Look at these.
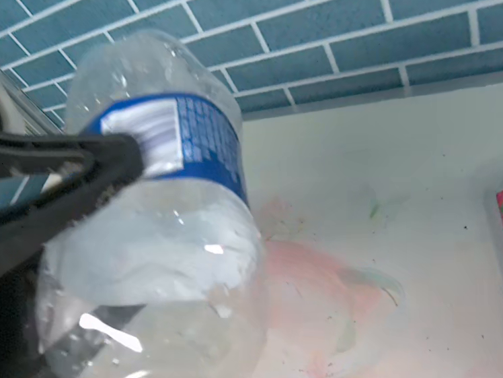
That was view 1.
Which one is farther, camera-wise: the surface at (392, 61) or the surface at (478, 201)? surface at (392, 61)
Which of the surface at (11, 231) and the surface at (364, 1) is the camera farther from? surface at (364, 1)
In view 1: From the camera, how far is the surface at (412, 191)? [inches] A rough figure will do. 15
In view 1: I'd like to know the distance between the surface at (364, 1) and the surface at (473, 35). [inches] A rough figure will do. 4
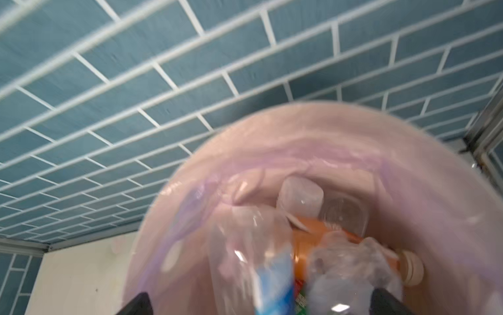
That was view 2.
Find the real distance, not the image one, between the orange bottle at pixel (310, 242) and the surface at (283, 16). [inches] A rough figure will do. 8
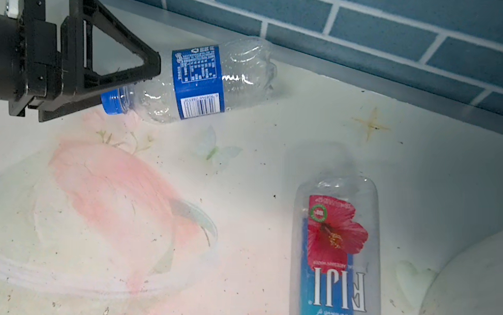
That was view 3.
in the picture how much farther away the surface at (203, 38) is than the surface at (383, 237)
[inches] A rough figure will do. 3
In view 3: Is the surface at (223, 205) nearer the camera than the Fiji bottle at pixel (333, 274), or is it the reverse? Fiji bottle at pixel (333, 274)
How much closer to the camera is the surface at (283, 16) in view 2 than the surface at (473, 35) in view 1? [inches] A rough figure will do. 8
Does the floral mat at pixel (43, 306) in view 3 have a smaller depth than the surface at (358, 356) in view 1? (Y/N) Y
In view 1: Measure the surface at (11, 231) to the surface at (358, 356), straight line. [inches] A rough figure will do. 11
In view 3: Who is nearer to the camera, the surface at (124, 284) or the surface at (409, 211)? surface at (124, 284)
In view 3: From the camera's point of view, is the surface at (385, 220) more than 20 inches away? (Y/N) N
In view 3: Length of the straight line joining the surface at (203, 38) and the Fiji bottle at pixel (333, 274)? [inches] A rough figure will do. 11
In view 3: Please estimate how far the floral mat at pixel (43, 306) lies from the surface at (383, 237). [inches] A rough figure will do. 12
